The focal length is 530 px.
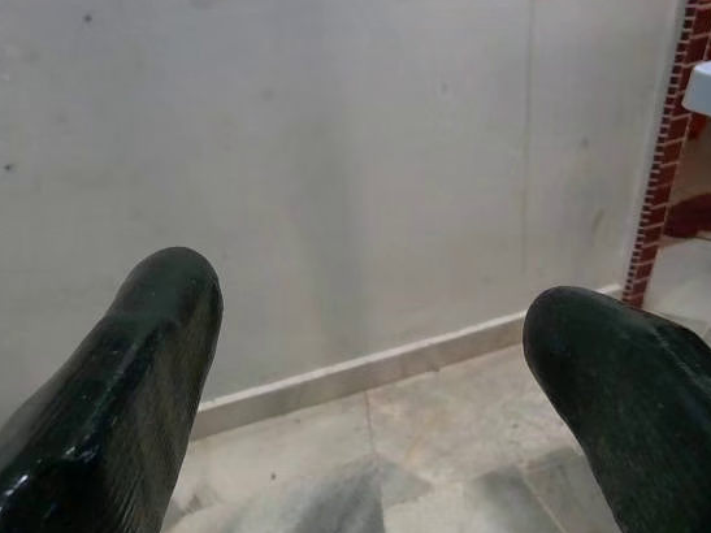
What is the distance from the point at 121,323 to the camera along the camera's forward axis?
0.074 m

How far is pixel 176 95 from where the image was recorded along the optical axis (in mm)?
828

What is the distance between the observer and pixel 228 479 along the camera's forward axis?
1.014 metres

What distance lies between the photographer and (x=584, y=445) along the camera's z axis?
0.291 ft

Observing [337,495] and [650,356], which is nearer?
[650,356]

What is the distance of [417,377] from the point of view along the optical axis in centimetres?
119.1

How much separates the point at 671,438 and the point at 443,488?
3.238 feet

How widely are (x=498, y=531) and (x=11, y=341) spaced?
2.951ft

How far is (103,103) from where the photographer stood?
0.812 meters

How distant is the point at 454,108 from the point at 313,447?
2.315ft

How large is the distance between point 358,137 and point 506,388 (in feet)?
2.056

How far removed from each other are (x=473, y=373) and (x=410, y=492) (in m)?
0.327

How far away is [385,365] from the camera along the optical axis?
116.0cm

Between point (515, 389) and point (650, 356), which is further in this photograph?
point (515, 389)

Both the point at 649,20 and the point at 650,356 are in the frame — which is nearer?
the point at 650,356

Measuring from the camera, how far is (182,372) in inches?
3.15

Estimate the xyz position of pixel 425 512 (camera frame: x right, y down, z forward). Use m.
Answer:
(0.123, 0.435, 0.931)

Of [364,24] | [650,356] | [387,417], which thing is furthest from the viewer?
[387,417]

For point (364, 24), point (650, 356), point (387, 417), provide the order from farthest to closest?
point (387, 417) > point (364, 24) > point (650, 356)

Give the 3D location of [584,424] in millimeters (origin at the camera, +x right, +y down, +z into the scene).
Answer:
(38, 26, 87)

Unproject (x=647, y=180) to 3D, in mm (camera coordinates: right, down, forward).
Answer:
(628, -186, 1139)

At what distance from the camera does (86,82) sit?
0.799 meters

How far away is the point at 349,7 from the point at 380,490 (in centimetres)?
83.9
